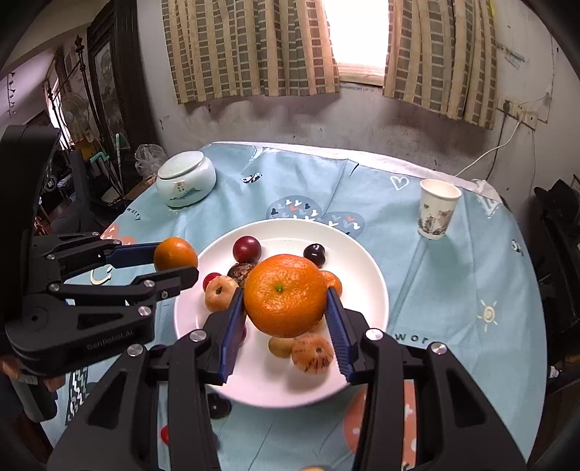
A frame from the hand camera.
The dark round fruit at pixel (246, 250) is roughly 3.9 cm across.
Measured from the camera, the farther of the dark round fruit at pixel (246, 250) and the white plate is the dark round fruit.
A string stretched from the dark round fruit at pixel (246, 250) to the white plate at pixel (262, 380) would measure 16.5 cm.
